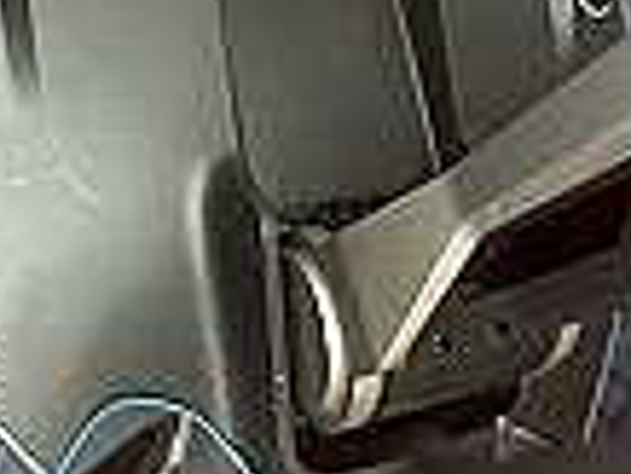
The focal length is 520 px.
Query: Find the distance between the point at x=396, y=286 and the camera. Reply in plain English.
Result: Somewhere near 25.5 cm.
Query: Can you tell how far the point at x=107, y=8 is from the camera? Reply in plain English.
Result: 32.5 cm from the camera.
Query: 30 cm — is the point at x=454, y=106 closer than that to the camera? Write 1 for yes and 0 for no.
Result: 0
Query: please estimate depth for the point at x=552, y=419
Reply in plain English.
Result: It's roughly 46.7 cm from the lens.
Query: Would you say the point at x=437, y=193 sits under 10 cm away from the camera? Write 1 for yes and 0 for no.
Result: 0
